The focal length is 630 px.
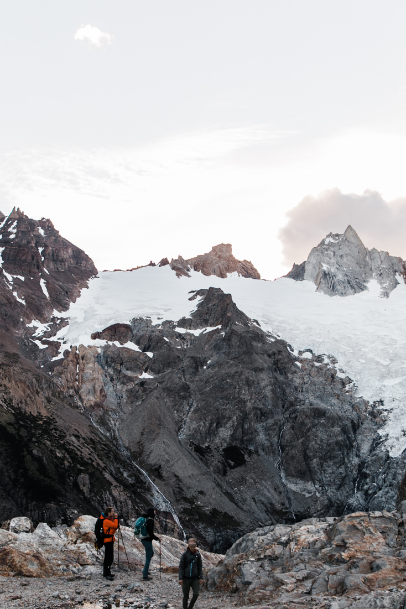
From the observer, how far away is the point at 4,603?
69.1 feet

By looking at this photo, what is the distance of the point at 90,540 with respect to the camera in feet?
110

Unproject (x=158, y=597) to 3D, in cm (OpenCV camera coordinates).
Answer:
(-164, 1079, 2246)

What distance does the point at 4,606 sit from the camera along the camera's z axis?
20639mm

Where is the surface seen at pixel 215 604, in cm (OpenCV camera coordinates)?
(43, 1042, 2127)

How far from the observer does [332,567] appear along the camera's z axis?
2116 cm

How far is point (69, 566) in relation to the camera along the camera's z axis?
28.6 meters

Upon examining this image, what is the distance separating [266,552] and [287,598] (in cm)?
502

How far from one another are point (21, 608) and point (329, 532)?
39.1ft

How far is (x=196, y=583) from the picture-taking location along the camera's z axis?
1941cm

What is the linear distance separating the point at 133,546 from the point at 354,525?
1406cm

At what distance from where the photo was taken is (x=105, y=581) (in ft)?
85.0

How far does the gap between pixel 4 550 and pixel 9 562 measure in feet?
3.87

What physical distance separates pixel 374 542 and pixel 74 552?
604 inches

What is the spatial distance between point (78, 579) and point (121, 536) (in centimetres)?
748

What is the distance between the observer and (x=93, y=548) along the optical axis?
3183 cm

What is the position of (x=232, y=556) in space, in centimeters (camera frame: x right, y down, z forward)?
(125, 1075, 2634)

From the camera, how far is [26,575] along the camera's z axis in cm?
2678
